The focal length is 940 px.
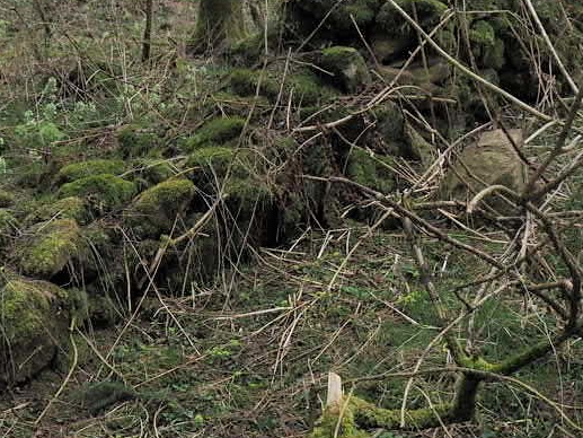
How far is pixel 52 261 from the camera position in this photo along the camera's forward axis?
4493 mm

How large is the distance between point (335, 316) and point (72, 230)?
1369 mm

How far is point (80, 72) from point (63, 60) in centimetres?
49

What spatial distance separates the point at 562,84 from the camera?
24.5 ft

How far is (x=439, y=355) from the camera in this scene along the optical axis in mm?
4176

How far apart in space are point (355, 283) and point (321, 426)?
89.4 inches

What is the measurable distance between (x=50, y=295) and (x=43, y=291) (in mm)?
42

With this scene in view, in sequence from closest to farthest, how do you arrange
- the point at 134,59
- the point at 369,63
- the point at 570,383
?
the point at 570,383
the point at 369,63
the point at 134,59

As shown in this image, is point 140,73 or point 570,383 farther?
point 140,73

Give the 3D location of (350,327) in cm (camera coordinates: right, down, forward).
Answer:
(29, 54, 457)

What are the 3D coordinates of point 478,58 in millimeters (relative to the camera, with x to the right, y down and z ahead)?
(1327, -1128, 6752)

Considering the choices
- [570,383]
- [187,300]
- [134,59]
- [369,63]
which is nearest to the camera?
[570,383]

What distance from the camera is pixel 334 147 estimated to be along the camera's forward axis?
575cm

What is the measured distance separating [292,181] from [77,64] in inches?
111

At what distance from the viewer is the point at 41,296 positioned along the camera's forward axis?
4312mm

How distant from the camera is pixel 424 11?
6.40 metres

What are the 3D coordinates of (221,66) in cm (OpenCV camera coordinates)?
(-51, -110, 692)

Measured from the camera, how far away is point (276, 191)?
536 cm

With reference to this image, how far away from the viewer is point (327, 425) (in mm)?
2718

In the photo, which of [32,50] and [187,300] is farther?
[32,50]

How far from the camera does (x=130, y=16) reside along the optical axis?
938cm

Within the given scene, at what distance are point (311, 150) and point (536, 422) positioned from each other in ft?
7.76

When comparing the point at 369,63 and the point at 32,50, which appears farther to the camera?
the point at 32,50
